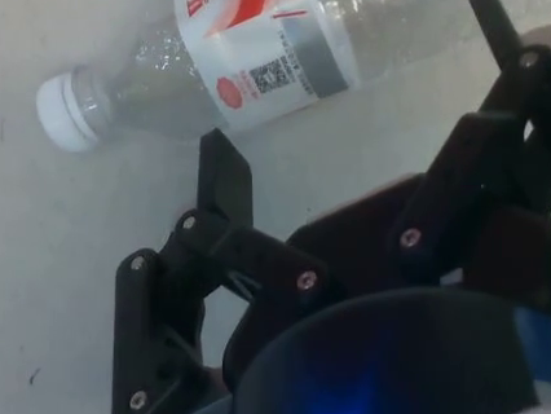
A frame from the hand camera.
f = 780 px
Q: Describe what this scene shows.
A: A clear plastic bottle with a white cap and a red, white and grey label lies on its side on a pale surface. A black robotic gripper with jointed fingers reaches in from the bottom and right, with its fingers open near the bottle.
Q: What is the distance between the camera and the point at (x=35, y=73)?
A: 0.338 m
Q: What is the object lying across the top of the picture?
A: A clear plastic bottle
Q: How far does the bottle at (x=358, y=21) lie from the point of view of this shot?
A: 0.264 m
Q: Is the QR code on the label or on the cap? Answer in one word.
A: Label
